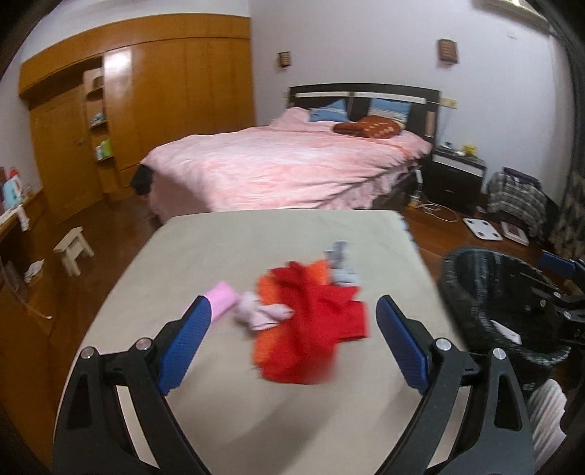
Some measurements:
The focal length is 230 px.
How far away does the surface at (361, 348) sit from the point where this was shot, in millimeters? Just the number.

232

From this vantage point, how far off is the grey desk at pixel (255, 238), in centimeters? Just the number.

43.6

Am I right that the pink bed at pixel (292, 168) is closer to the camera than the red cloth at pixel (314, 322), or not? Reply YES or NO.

NO

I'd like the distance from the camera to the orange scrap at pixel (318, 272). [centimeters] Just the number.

28.7

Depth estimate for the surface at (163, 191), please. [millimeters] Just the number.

1147

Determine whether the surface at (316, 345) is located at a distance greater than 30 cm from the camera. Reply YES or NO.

NO

